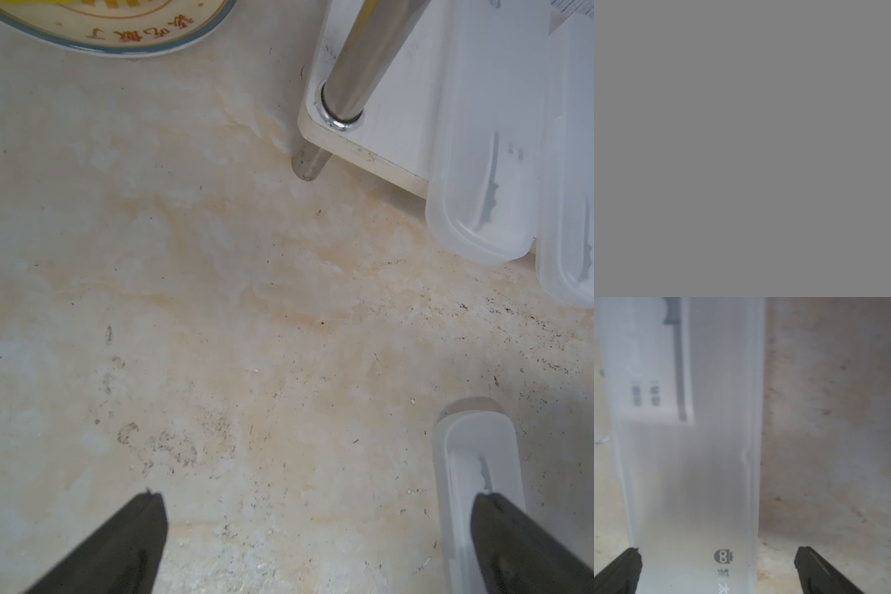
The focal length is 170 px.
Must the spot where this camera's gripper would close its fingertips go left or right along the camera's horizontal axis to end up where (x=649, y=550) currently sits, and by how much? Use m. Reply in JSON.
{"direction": "left", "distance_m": 0.052}

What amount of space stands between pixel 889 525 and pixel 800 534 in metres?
0.057

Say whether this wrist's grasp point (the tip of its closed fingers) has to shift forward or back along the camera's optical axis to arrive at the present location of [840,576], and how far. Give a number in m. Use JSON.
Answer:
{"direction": "back", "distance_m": 0.018}

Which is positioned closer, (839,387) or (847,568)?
(839,387)

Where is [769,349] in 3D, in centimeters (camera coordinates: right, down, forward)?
(1.3, -4.7, 9.4)

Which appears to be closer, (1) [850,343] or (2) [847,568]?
(1) [850,343]

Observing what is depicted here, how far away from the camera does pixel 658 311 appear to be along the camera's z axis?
8.3 centimetres

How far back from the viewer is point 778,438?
10.2cm

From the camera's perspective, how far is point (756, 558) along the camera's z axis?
0.114m

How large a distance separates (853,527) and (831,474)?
39 mm

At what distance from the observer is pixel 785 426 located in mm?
101

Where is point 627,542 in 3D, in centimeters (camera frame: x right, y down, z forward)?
(-8.0, 6.3, 10.3)

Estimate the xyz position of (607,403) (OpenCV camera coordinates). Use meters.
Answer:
(-0.079, -0.023, 0.088)

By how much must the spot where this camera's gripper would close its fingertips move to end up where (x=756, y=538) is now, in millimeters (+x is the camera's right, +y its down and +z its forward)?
(22, 3, 19)

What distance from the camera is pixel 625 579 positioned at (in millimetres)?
68

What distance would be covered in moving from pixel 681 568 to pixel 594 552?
6.3 cm

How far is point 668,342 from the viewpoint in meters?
0.085

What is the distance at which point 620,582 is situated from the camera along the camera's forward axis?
0.211 feet

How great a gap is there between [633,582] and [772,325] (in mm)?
143

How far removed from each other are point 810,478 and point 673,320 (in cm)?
11.2

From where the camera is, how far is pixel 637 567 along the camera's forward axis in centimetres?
8.0

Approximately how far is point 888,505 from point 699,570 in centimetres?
13.0

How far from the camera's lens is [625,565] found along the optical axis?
2.71 inches

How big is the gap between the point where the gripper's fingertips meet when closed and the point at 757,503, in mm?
34

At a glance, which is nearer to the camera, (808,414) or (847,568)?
(808,414)
